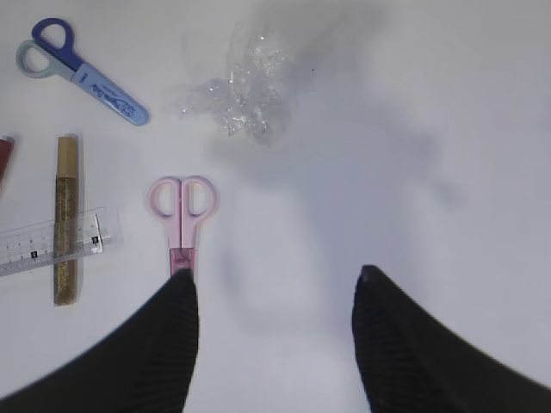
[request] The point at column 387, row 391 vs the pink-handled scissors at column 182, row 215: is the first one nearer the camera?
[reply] yes
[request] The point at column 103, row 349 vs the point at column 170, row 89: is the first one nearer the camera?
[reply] yes
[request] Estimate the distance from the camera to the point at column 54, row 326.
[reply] That's 33.5 cm.
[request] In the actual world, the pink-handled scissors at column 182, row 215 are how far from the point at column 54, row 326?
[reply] Around 13.4 cm, point to point.
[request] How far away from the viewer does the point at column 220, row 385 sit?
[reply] It's 31.9 cm away.
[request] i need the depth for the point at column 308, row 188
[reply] Depth: 32.1 cm.
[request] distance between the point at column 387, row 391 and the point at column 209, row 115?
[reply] Looks like 27.2 cm.
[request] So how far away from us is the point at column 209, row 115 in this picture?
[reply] Looks like 33.2 cm.
